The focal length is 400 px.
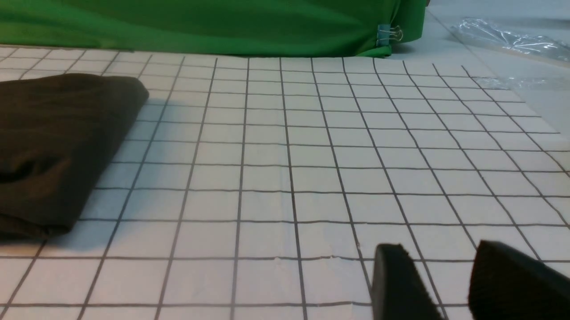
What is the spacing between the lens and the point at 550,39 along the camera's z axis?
78.4 centimetres

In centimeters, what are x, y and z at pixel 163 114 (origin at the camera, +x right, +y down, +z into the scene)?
(-15.0, -6.1, 46.8)

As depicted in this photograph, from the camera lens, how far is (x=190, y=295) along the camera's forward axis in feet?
0.905

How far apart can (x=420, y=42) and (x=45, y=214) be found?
0.638 meters

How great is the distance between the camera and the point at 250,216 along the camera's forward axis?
341 millimetres

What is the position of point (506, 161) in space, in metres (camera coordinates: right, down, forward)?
(0.228, -0.007, 0.434)

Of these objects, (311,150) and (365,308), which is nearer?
(365,308)

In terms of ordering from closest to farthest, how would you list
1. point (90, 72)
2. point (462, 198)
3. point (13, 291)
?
1. point (13, 291)
2. point (462, 198)
3. point (90, 72)

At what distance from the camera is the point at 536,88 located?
1.940ft

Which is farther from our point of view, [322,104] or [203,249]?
[322,104]

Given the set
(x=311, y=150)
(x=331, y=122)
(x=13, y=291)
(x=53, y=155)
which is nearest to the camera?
(x=13, y=291)

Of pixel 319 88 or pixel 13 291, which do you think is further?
pixel 319 88

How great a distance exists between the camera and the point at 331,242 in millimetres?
323

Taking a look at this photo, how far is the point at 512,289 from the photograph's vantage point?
98mm

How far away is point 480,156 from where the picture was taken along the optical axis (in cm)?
43.7

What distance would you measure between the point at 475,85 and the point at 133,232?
0.503 m

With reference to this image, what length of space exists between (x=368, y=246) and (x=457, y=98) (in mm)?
323

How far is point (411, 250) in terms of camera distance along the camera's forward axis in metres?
0.322

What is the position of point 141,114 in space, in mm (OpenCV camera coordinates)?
(-175, -62, 467)

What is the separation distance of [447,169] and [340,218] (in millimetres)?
141

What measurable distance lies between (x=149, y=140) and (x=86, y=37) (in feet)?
0.935

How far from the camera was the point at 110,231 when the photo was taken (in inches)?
12.53

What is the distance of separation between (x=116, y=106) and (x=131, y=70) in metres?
0.173
